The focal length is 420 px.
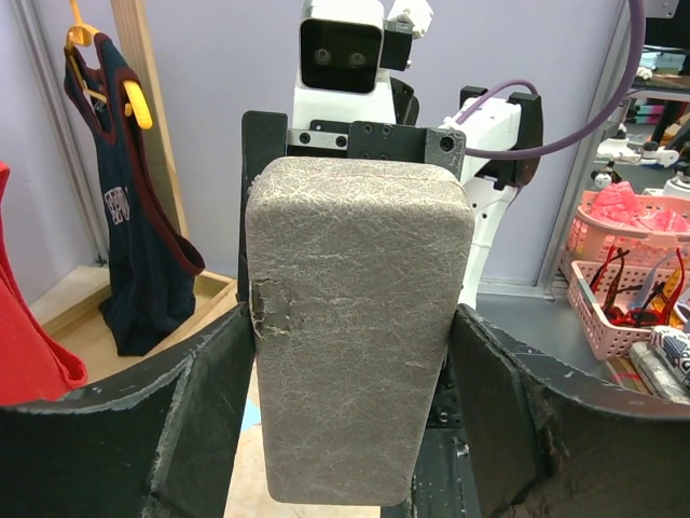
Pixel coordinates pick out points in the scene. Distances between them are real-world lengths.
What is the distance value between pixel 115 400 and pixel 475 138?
43.0 centimetres

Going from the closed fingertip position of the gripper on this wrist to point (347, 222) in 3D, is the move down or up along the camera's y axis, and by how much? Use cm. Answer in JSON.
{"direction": "up", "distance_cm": 2.9}

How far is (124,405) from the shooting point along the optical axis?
0.212 ft

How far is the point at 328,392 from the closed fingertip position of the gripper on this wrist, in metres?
0.030

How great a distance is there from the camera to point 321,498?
191 millimetres

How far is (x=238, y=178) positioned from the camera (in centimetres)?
87.0

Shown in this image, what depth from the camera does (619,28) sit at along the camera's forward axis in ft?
2.174

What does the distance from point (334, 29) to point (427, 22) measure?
0.201ft

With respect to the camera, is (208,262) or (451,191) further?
(208,262)

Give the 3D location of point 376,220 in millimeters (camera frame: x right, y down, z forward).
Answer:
(7, -10, 114)

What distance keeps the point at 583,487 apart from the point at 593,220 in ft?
2.813

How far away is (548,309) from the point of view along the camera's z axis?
0.866 meters

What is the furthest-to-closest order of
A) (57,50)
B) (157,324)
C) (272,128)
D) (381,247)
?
(57,50)
(157,324)
(272,128)
(381,247)

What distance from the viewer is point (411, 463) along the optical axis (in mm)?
178

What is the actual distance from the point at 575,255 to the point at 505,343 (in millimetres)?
894

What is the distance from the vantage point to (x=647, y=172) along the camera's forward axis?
1658mm

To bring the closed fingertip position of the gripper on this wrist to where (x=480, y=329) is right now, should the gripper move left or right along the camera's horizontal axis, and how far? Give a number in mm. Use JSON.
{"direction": "right", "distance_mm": 35}

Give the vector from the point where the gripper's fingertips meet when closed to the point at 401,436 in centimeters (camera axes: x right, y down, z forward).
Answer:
(1.9, 5.1, 1.8)

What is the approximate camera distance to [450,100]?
29.70 inches

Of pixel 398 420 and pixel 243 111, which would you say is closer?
pixel 398 420

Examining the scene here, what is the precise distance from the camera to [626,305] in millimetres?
840

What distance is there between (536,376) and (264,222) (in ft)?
0.245

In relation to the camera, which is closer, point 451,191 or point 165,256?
point 451,191

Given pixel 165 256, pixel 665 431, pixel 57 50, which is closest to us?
pixel 665 431

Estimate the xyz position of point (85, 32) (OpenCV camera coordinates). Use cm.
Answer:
(-34.4, -29.4, 54.0)

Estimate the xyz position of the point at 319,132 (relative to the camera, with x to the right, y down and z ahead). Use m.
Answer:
(-0.017, -0.069, 0.227)

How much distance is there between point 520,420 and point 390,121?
7.55 inches
